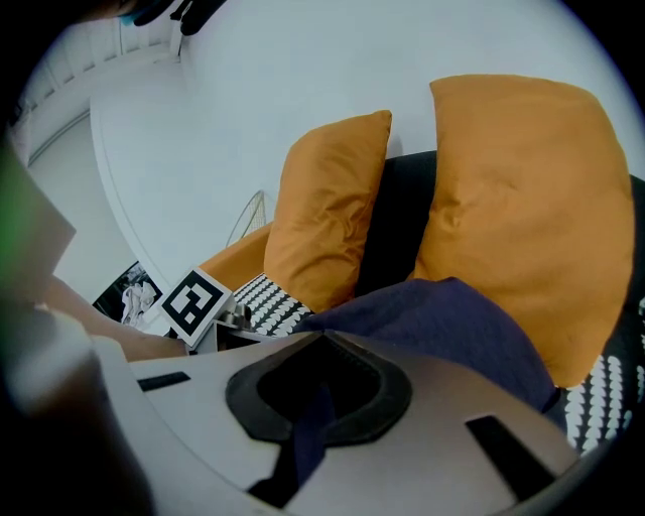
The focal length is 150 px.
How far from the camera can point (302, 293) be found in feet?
1.144

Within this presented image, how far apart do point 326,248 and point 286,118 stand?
0.628m

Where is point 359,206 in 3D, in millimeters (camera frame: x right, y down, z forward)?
(76, -112, 316)

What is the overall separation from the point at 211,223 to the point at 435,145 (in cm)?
161.5

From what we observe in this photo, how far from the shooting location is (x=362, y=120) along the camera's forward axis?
0.288 metres

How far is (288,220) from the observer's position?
1.266ft

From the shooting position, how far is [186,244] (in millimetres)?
1080

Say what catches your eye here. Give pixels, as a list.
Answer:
- backpack (454, 324)

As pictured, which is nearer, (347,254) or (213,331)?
(213,331)

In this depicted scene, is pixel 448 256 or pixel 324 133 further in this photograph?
pixel 324 133

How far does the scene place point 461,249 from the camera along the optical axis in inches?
6.51

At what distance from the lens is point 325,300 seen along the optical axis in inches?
12.34

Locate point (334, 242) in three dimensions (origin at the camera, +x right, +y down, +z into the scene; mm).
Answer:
(19, -31, 305)

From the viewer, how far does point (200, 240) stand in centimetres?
115.4

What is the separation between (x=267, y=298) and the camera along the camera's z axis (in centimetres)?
48.8

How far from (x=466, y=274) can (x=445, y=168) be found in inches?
6.64

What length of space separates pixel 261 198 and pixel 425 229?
96.7 cm

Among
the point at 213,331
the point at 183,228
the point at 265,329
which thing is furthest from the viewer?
the point at 183,228
